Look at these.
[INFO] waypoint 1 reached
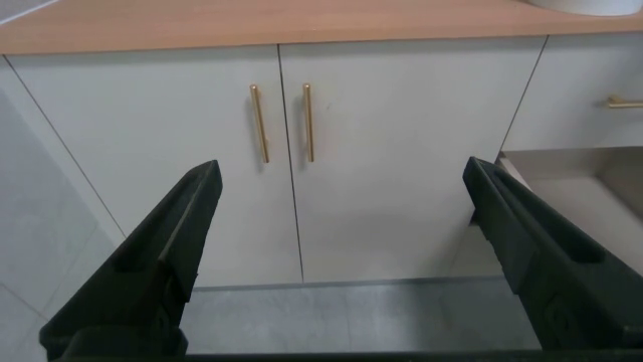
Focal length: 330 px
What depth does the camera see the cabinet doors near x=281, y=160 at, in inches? 24.9 inches
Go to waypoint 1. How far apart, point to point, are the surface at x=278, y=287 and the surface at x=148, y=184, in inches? 22.8 inches
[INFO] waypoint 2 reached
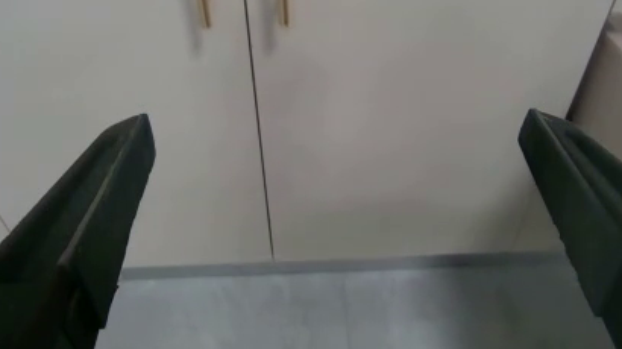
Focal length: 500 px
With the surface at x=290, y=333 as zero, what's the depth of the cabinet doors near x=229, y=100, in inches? -12.2 inches
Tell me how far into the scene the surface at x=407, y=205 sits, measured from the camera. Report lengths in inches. 31.5 inches
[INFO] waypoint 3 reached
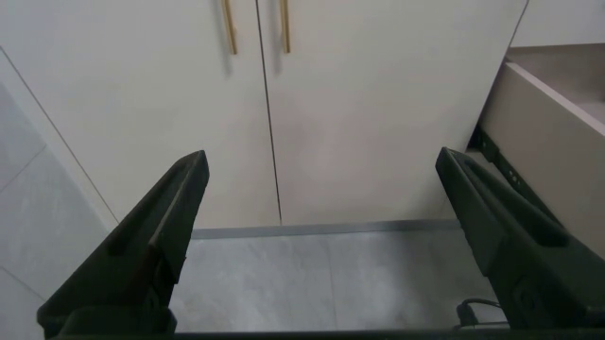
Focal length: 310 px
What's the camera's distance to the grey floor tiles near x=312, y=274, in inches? 33.7 inches
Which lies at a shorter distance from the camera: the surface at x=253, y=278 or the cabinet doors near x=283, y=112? the cabinet doors near x=283, y=112
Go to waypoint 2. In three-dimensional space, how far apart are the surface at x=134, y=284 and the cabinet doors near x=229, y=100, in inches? 21.4 inches
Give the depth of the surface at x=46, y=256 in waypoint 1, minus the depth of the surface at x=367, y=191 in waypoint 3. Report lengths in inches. -7.5 inches
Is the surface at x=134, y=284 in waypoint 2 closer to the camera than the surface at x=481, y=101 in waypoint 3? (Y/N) N
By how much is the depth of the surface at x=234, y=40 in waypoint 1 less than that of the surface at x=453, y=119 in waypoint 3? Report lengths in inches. 6.1 inches
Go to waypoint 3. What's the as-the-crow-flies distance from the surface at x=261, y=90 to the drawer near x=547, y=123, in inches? 18.4 inches
